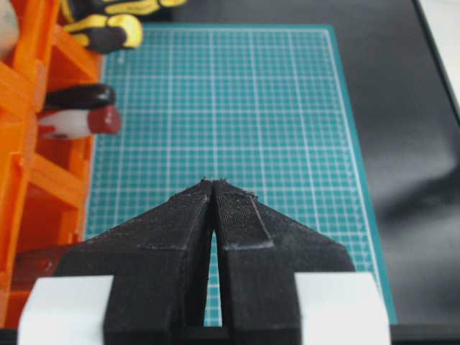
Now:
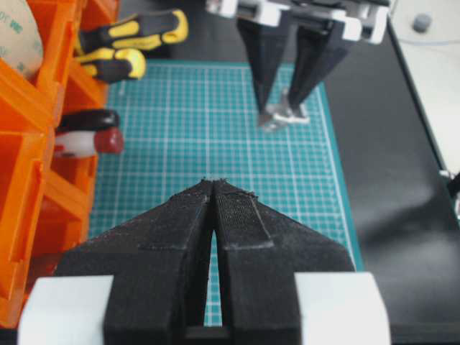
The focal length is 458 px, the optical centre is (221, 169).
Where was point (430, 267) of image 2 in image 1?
[453, 243]
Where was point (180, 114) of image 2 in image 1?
[184, 83]
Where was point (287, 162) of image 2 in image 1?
[299, 133]
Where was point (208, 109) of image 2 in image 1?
[213, 76]
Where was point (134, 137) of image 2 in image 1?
[136, 109]
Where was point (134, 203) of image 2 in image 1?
[138, 180]
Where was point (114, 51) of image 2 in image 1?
[107, 18]
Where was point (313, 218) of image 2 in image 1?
[328, 192]
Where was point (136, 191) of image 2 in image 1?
[139, 167]
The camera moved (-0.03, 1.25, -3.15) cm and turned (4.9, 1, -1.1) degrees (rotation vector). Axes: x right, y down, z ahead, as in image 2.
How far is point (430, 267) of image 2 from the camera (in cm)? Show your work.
Same point in image 1: (453, 243)
Lens distortion: small
Corrected for the turn = (453, 243) rotated by (-4.9, -1, 1.1) degrees = (445, 287)
Parallax in y = 287 - 267 = 20 px
Pixels from centre = 287 - 169 = 118 px
Depth = (focal length * move down - pixels from centre * move ahead) / parallax = (458 * 1.25 - 118 * (-3.15)) / 20 = (572.5 - (-371.7)) / 20 = 944.2 / 20 = 47.2 cm
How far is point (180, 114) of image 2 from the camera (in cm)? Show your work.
Same point in image 1: (184, 83)
Lens distortion: small
Corrected for the turn = (184, 83) rotated by (-4.9, -1, 1.1) degrees = (178, 122)
Parallax in y = 122 - 114 = 8 px, too small to triangulate
Depth ~ 56.3 cm
